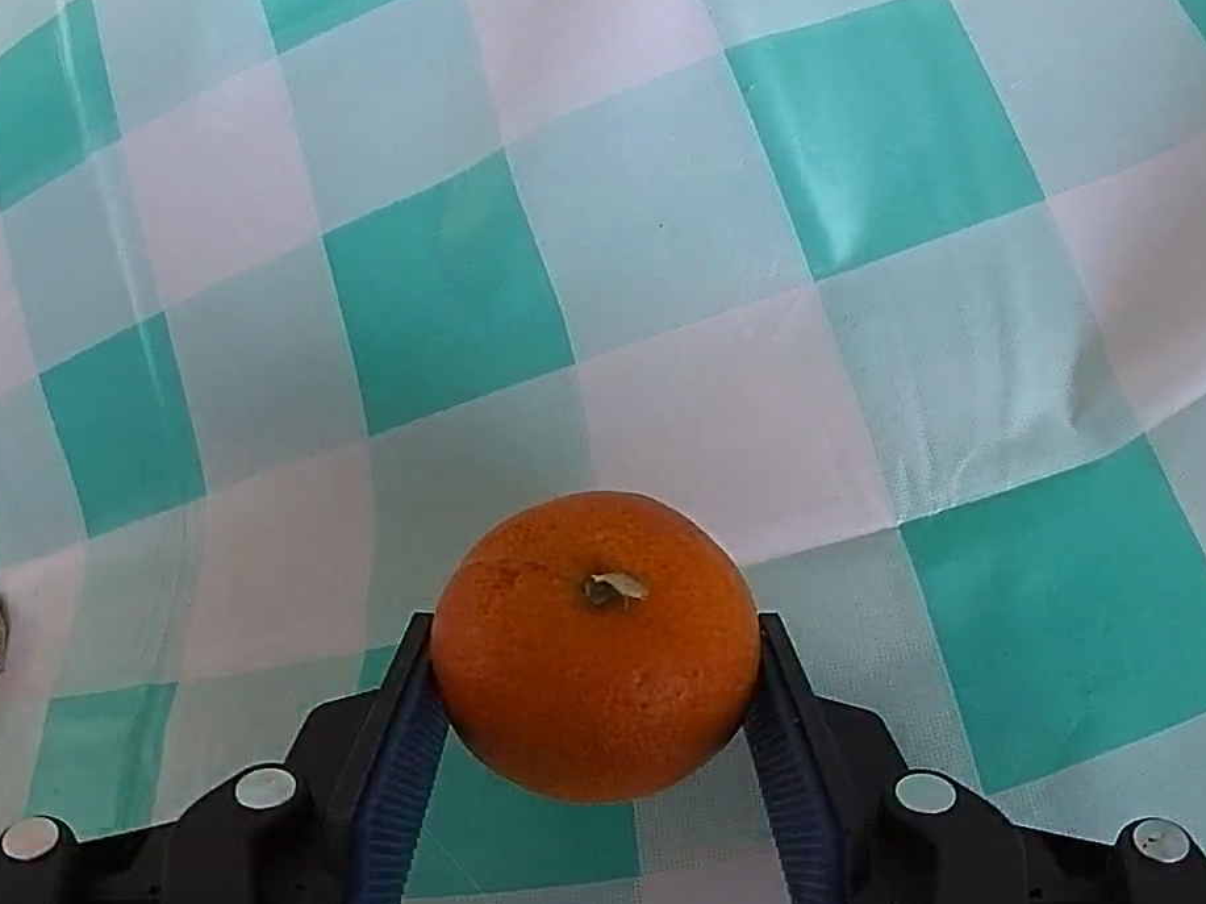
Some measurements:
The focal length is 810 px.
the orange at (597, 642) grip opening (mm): 43
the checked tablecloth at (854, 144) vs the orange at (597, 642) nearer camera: orange
